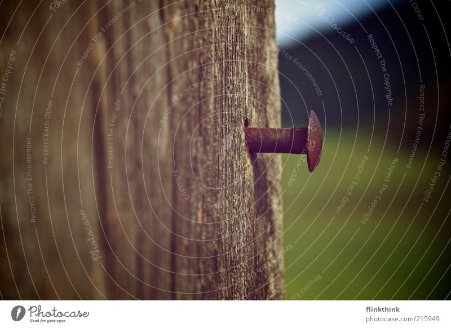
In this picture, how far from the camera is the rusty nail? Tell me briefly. Close to 12.0 cm.
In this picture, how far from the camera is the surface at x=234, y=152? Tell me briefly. Close to 11.7 cm.
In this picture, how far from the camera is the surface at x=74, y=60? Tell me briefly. Close to 10.7 cm.
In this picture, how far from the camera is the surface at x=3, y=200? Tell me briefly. Close to 10.6 cm.
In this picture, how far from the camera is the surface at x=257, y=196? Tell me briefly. Close to 13.1 cm.
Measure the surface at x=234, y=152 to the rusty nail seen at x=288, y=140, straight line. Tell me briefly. About 1.5 cm apart.
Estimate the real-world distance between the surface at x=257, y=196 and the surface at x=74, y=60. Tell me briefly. Estimated: 6.1 cm.
